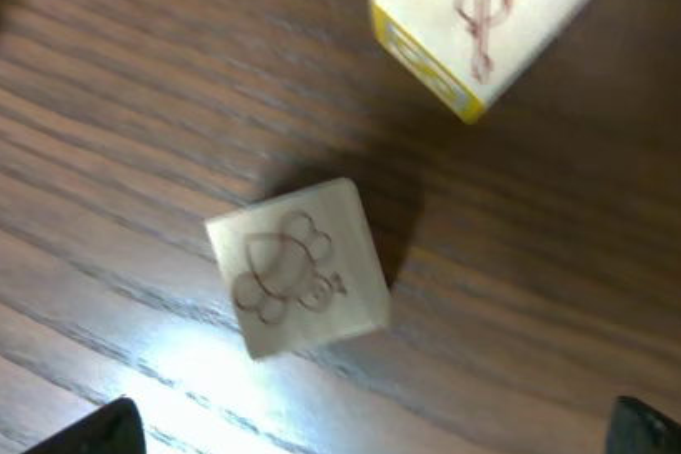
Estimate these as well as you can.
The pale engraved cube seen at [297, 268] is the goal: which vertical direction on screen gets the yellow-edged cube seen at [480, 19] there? down
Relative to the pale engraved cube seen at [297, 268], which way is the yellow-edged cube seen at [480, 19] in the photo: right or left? right
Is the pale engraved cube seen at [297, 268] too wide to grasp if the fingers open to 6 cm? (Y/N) N
